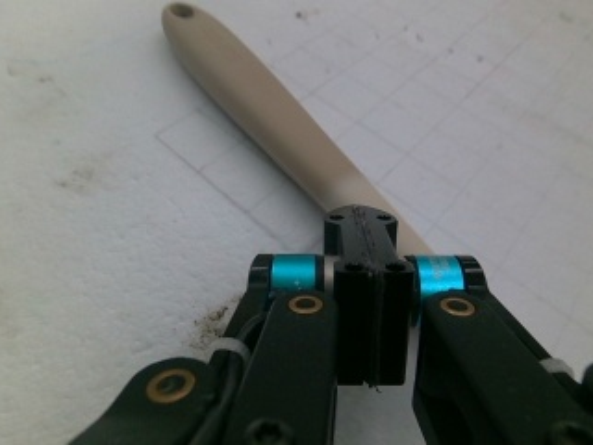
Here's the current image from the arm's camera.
### Is point (553, 197) farther from the camera than point (328, 334), or is it the other way around?
(A) point (328, 334)
(B) point (553, 197)
B

### Depth to the spoon handle seen at (277, 112), please.
(A) 194 mm
(B) 135 mm
B

### Tell me the distance between the camera and point (26, 201).
(A) 65 mm
(B) 129 mm
(C) 257 mm
B

### If you stretched a string from the spoon handle seen at (277, 112) straight to point (26, 201), how long would it be?
(A) 337 mm
(B) 84 mm
(C) 168 mm
B

### From the camera, how far is point (445, 408)?
(A) 99 mm
(B) 28 mm
(C) 43 mm
(D) 65 mm
D

### Estimate how far from the lens point (193, 119) is.
(A) 494 mm
(B) 153 mm
(C) 275 mm
B

### What's the distance to point (516, 225) from the camera position?
(A) 134 mm
(B) 225 mm
A

